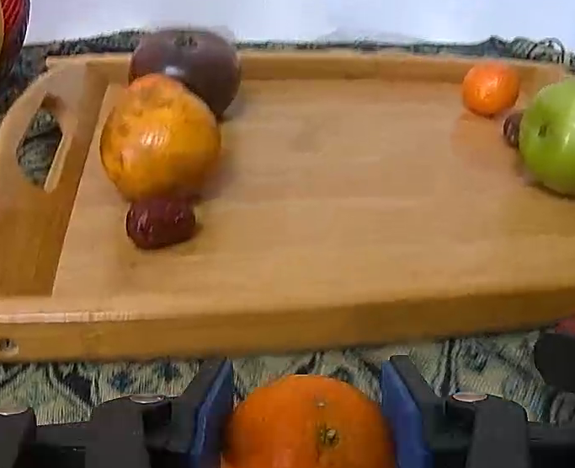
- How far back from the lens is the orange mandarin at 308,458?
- 120 mm
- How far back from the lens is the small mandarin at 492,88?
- 378 mm
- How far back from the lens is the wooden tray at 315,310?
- 209 mm
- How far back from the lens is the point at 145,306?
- 201 mm
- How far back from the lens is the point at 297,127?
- 358 mm
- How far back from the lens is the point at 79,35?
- 593 mm
